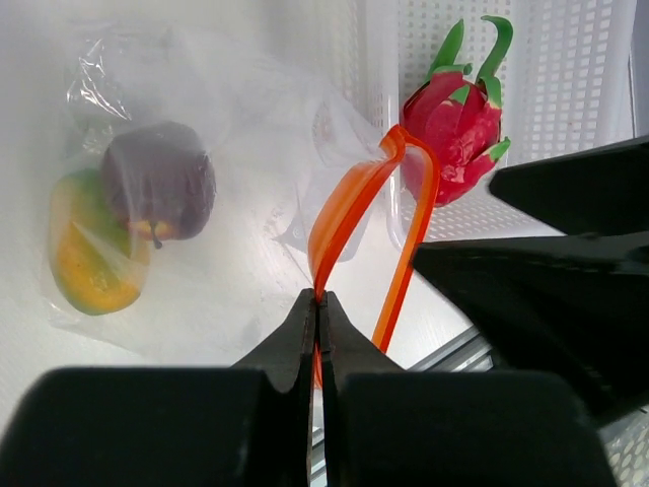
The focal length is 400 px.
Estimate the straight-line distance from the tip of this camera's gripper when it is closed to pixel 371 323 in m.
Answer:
0.327

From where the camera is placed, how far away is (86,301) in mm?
291

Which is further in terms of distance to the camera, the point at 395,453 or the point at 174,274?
the point at 174,274

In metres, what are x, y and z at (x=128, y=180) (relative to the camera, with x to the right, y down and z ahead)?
(-0.153, -0.052, 0.304)

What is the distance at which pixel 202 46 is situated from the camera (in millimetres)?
329

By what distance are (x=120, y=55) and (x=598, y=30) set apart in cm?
44.1

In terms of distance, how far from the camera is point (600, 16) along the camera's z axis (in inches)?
14.99

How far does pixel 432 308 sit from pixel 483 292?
0.363 meters

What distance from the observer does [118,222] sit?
299mm

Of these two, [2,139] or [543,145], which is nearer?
[2,139]

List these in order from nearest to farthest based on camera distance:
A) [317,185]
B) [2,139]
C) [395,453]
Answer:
[395,453] < [2,139] < [317,185]

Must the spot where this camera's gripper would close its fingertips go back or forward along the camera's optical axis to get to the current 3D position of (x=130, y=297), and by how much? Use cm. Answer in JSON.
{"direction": "forward", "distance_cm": 15.9}

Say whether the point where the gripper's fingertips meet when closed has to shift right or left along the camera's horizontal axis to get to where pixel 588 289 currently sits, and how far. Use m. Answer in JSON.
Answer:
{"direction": "right", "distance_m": 0.082}

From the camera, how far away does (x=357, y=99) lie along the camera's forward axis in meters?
0.390

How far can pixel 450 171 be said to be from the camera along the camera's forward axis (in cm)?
35.1

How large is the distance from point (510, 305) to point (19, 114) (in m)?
0.354

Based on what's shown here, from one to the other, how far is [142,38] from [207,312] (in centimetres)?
24.4

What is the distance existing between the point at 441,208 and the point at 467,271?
0.288 m

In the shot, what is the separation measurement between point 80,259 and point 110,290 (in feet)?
0.100

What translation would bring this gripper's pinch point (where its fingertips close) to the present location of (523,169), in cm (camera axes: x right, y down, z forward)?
(10.2, -5.8, 5.0)

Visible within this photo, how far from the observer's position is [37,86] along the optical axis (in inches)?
11.56

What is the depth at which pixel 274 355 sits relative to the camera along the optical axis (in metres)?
0.084

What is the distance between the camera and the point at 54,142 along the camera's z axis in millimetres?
306

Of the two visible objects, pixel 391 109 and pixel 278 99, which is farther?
pixel 278 99

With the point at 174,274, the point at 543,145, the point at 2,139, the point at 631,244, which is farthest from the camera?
the point at 543,145

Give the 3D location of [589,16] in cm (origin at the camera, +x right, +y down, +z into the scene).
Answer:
(26.1, -22.8, 38.8)

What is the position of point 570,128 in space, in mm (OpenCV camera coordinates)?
(262, -127, 420)
